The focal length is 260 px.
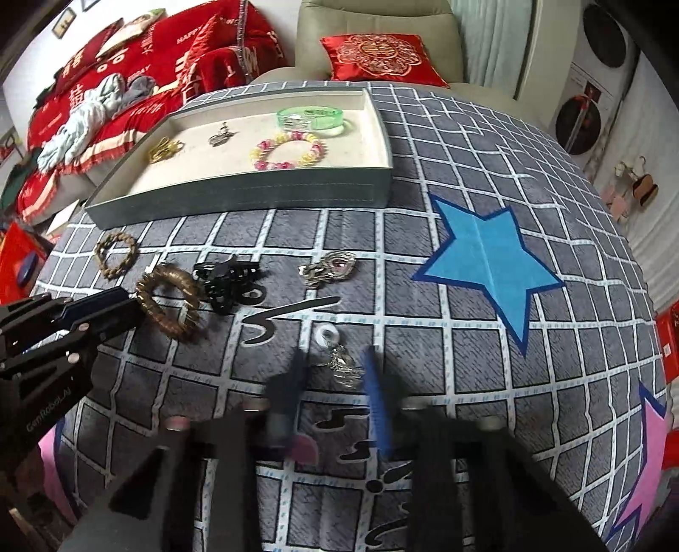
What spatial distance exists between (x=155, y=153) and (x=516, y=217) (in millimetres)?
401

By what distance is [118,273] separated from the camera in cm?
15.6

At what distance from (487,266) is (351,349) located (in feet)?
0.364

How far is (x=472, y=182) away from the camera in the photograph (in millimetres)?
205

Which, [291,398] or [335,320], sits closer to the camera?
[291,398]

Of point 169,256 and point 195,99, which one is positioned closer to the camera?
point 169,256

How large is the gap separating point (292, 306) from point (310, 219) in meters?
0.068

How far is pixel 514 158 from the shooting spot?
0.238 m

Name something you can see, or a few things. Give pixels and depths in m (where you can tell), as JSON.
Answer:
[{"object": "blue star", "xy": [488, 254], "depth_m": 0.162}, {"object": "white ring", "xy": [321, 338]}]

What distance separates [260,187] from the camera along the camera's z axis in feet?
0.545

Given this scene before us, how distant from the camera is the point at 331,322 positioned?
5.48 inches

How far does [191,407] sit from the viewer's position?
0.114 meters

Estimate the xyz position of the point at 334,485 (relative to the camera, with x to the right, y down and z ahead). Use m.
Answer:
(0.001, 0.090, 0.096)

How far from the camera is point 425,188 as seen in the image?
0.196 metres

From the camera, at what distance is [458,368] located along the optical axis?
0.124 metres

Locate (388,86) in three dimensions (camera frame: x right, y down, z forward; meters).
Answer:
(0.099, -0.359, 0.351)

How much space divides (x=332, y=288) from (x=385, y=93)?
382 mm

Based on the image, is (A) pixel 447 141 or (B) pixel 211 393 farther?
(A) pixel 447 141
